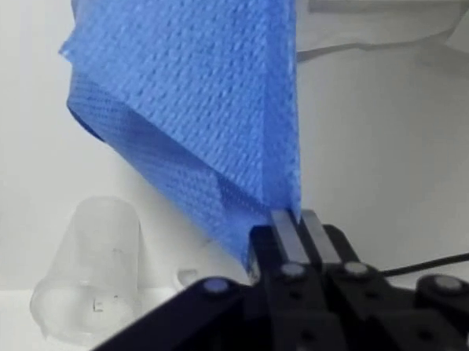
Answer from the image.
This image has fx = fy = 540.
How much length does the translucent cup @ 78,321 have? Estimated 14.8 centimetres.
